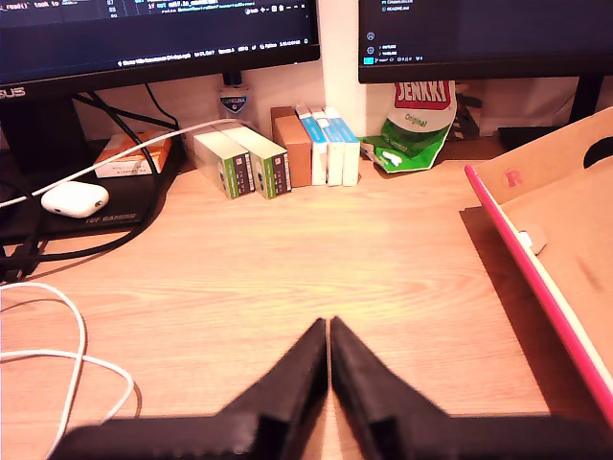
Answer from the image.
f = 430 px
please estimate depth for pixel (157, 21)
I need it in centimeters. Roughly is fine. Number only.
Answer:
43
please estimate depth for pixel (382, 212)
I need it in centimeters. Roughly is fine. Number only.
Answer:
45
please estimate depth for pixel (82, 171)
I need it in centimeters. Roughly is fine. Number only.
Answer:
47
please estimate depth for pixel (469, 51)
I need it in centimeters. Roughly is fine. Number only.
Answer:
44
please estimate depth for pixel (393, 350)
I need it in centimeters. Roughly is fine. Number only.
Answer:
29
please estimate depth for pixel (532, 314)
I need it in centimeters. Roughly is fine. Number only.
Answer:
31
i need the depth for pixel (292, 413)
I need it in centimeters. Roughly is fine. Number only.
Answer:
8
Between pixel (82, 171) and pixel (393, 350), what's the distance? I need it in centimeters. Roughly is fine. Number only.
Answer:
38
